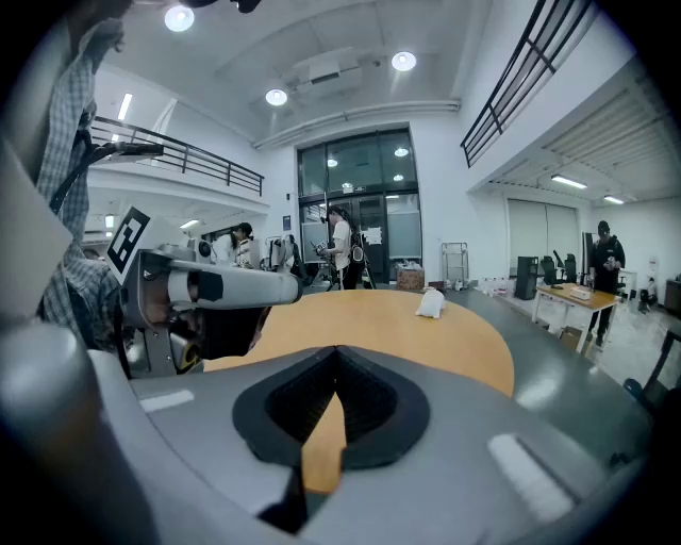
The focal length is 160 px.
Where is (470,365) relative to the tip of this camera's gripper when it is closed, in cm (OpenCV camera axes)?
(30.2, 16.3, 15.9)

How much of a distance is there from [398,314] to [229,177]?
4677mm

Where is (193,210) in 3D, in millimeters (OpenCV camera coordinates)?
(-3573, -1444, 3028)

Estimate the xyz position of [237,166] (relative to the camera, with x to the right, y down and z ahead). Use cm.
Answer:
(-262.0, -266.8, 337.6)

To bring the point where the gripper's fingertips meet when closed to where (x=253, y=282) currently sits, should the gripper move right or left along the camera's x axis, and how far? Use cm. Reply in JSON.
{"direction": "left", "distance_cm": 4.3}

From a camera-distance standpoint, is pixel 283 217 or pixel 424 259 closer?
pixel 424 259

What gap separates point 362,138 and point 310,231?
303.4cm

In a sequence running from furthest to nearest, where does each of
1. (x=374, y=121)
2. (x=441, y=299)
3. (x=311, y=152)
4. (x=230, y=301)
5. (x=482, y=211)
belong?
(x=311, y=152)
(x=374, y=121)
(x=482, y=211)
(x=441, y=299)
(x=230, y=301)

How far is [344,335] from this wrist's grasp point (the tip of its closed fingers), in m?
0.407

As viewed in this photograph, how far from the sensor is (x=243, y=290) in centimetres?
8.4

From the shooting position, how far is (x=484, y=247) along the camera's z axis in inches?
113.60

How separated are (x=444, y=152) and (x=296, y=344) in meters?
4.749

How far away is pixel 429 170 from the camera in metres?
3.176

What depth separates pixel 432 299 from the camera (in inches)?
22.83

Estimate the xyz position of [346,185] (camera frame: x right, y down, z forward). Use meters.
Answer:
(0.215, -2.245, 4.056)

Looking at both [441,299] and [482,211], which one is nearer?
[441,299]

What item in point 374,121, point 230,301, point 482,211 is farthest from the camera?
point 374,121

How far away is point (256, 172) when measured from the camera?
4052 mm

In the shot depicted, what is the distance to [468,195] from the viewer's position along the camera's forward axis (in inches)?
114.31

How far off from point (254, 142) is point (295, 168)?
63.81 inches

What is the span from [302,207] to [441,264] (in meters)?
3.947

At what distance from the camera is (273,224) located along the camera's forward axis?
437.5 centimetres

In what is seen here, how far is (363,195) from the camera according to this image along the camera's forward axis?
396.3 cm

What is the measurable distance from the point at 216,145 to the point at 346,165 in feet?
11.218

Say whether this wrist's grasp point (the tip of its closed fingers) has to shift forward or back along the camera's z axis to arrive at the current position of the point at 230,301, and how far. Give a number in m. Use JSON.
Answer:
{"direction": "back", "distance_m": 0.027}

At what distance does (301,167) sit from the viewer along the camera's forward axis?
431.1 centimetres
